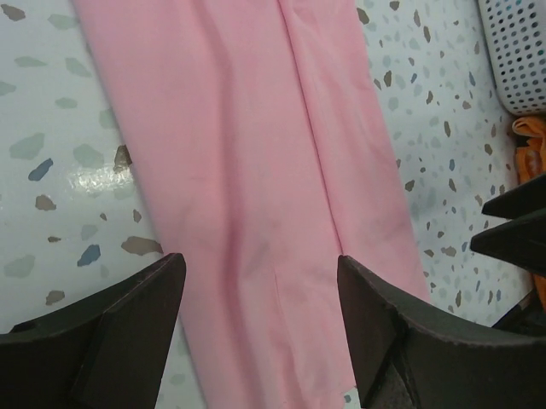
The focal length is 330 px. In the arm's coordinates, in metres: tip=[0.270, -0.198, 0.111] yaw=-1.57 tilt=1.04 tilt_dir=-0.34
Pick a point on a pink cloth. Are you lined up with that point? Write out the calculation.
Pink cloth: at (243, 100)
Spot straight below the gripper: (194, 254)
Offset right in the picture ~ 0.034 m
Offset up in the picture ~ 0.121 m
Picture right, in the arm's axes = (cos(yaw), sin(yaw)) = (cos(-1.57), sin(-1.57)) = (0.001, -1.000)
Picture up, in the arm's axes = (-sin(yaw), cos(yaw)) = (1.000, 0.001)
Move = offset right * picture right + offset up * picture up = 0.034 * (0.001, -1.000) + 0.121 * (1.000, 0.001) = (0.121, -0.034) m
Target = tip + move = (0.270, -0.198) + (0.121, -0.034) = (0.391, -0.232) m
Length of the move = sqrt(0.121**2 + (-0.034)**2) = 0.126 m
Lined up (within 0.02 m)? 0.126 >= 0.02, so no
